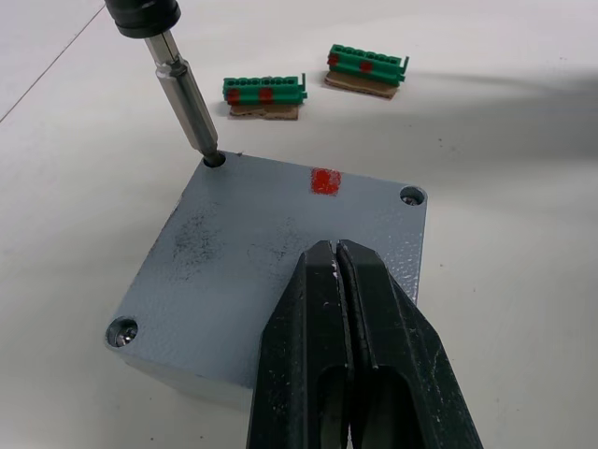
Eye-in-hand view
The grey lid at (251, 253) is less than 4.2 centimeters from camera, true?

No

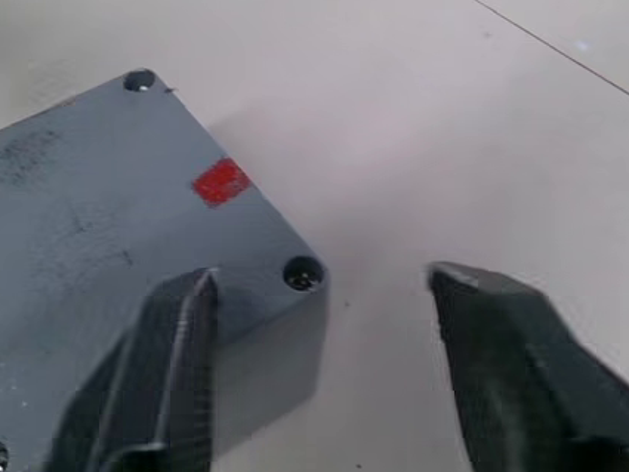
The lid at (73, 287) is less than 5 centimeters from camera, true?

No

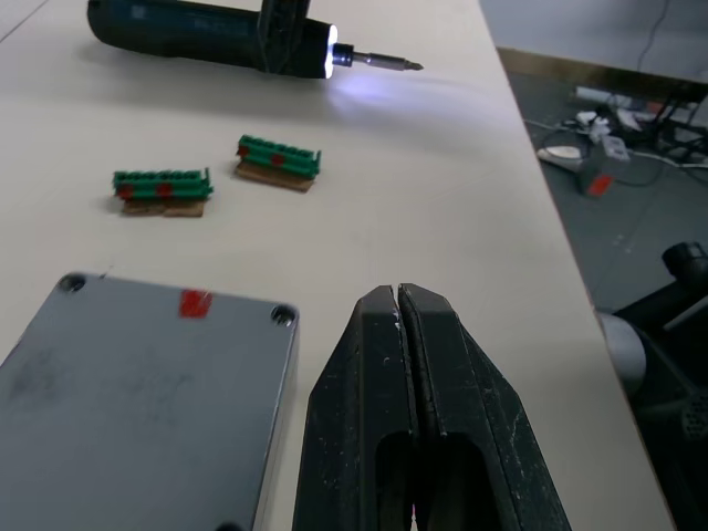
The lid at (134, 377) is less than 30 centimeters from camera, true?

Yes

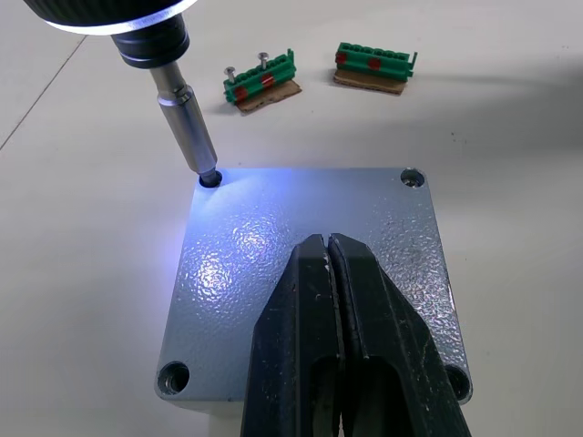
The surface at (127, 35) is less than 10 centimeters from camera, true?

Yes

